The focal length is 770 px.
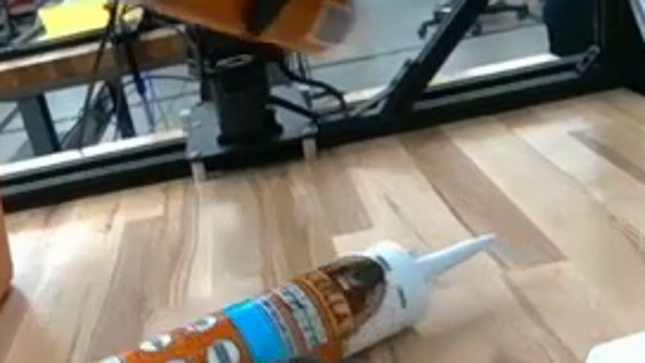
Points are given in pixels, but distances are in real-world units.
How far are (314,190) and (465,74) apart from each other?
0.823ft

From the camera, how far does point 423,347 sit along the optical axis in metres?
0.42

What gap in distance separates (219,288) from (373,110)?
1.041ft

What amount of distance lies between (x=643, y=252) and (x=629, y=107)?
11.27 inches

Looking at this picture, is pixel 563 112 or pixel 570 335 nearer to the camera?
pixel 570 335

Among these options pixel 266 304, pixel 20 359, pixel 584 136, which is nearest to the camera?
pixel 266 304

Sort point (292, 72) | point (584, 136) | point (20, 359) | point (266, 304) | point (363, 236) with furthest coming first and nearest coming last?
point (292, 72) > point (584, 136) > point (363, 236) > point (20, 359) > point (266, 304)

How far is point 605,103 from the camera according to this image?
754 millimetres

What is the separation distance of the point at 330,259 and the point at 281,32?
18.1 cm

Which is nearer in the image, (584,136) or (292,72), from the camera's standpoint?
(584,136)

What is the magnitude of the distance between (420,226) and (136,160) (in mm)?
365

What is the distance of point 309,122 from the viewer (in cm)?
77.9

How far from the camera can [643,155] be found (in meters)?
0.62

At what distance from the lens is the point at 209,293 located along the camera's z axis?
20.65 inches

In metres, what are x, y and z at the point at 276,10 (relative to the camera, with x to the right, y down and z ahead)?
(-0.025, -0.087, 0.407)

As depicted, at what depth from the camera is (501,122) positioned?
758mm

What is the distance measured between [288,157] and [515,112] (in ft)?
0.74

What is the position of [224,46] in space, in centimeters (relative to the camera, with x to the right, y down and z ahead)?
(-9.2, -12.2, 71.6)

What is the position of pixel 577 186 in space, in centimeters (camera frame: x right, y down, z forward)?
(18.7, 0.5, 58.5)

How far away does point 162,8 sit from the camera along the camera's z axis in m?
0.38

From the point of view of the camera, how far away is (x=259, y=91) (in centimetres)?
74.3

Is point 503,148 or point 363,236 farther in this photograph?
point 503,148

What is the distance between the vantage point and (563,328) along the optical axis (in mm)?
415
